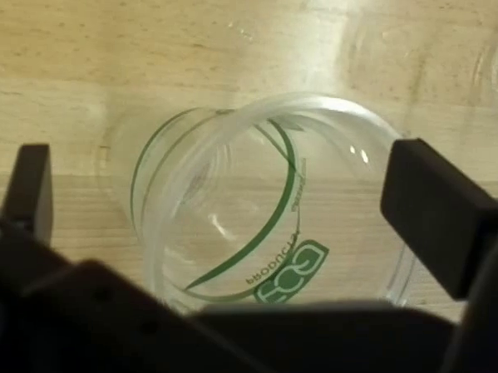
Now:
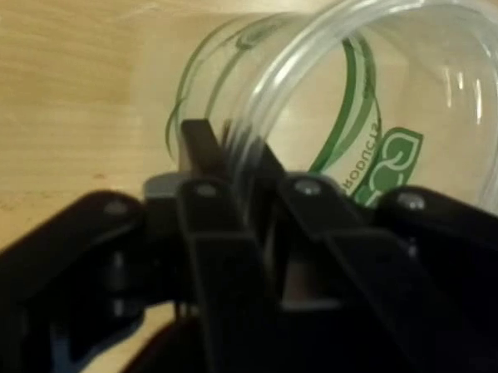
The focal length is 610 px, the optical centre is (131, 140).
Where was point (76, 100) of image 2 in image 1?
out of view
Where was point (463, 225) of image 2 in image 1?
on the gripper
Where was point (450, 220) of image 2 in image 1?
on the gripper
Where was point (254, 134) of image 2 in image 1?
moved
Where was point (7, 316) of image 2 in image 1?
on the gripper
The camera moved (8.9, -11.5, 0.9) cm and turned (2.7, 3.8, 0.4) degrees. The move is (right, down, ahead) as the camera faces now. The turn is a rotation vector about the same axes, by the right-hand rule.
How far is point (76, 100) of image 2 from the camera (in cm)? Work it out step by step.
Match in image 1: out of view, so can't triangulate
Depth ≈ 27.1 cm
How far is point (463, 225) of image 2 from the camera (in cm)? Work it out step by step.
Match in image 1: it moves with the camera, so can't triangulate
Depth ≈ 11.2 cm
